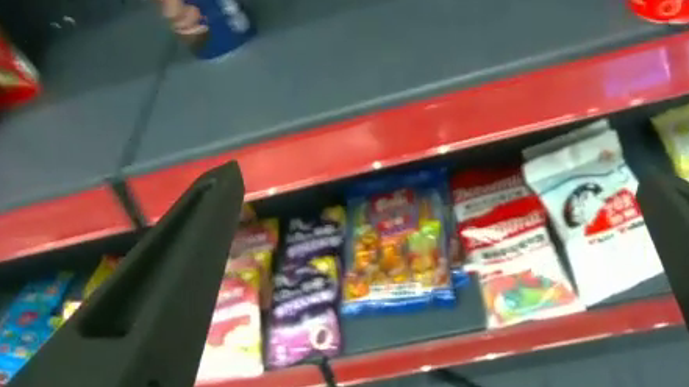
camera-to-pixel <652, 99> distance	13.0 inches
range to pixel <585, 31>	13.2 inches
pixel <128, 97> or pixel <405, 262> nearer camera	pixel <128, 97>
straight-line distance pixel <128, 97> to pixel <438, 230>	17.2 inches
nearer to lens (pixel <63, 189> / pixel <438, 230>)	pixel <63, 189>
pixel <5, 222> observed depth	18.6 inches
